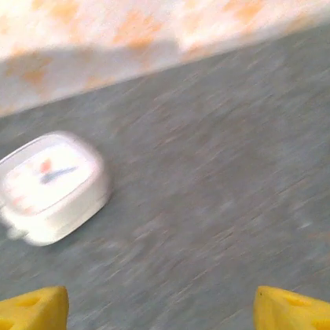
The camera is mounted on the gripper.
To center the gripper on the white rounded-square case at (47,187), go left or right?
left

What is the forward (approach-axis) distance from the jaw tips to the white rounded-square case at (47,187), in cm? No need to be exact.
16 centimetres

